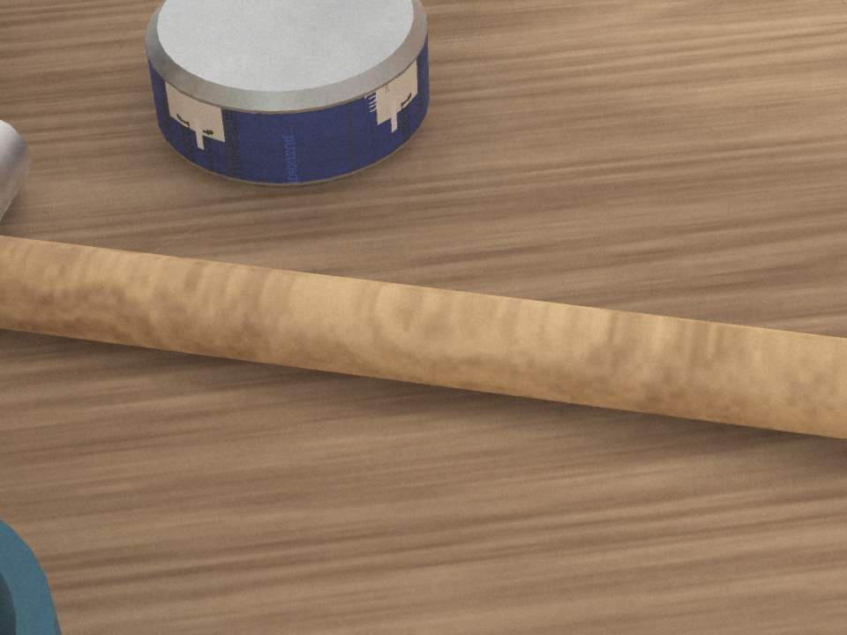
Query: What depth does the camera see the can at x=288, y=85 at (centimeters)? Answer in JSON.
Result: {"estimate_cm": 50.2}
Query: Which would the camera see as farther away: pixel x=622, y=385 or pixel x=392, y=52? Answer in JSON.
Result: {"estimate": "pixel x=392, y=52"}
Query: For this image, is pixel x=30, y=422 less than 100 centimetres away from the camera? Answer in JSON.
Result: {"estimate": true}
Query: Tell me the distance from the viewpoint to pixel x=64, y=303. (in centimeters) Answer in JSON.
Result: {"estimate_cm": 45.9}
